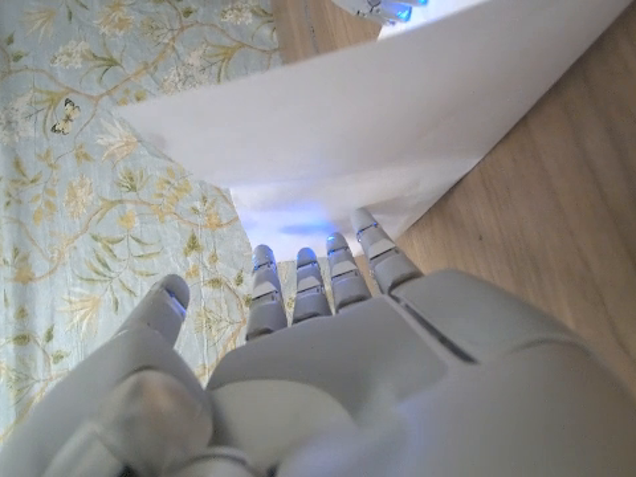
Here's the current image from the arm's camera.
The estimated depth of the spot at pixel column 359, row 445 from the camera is 0.05 meters.
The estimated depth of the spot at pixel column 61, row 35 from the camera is 0.66 meters.
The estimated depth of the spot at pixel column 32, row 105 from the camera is 0.63 meters.
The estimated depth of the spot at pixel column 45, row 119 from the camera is 0.63 meters.
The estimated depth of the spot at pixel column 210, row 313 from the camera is 0.61 meters.
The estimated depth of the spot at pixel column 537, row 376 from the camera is 0.05 meters.
